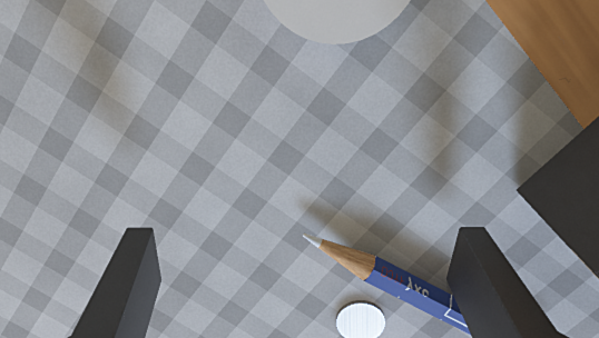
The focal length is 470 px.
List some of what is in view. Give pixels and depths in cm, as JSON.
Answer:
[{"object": "coin", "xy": [360, 320], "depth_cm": 17.5}, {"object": "pencil", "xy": [395, 281], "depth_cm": 15.8}]

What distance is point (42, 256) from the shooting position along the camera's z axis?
0.171 metres

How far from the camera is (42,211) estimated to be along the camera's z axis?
164mm

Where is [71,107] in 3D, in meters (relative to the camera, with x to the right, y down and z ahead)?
(-0.073, -0.020, 0.149)

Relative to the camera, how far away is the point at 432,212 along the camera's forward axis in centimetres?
15.9

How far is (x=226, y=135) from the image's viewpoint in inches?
5.93

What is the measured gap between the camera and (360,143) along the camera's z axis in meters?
0.150

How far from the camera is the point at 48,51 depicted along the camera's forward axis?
142 mm

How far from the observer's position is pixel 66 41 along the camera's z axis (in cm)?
14.1

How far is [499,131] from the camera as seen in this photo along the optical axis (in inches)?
5.79
